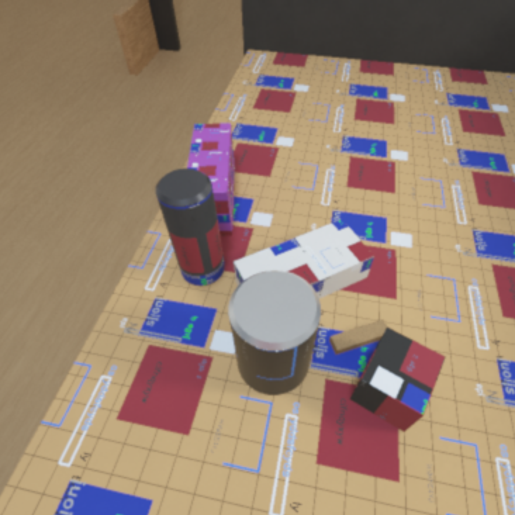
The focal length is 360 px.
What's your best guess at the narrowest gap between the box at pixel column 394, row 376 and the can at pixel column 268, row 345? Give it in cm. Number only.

4.6

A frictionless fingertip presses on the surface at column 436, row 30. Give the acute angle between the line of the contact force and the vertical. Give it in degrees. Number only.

90

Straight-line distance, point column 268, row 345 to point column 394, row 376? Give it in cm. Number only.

12.1

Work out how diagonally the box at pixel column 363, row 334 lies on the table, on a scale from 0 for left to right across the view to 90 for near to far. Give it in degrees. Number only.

18

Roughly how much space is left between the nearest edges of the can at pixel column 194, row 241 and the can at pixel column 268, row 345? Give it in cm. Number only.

8.1

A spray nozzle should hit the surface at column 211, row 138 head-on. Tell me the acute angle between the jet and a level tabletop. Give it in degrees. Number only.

90

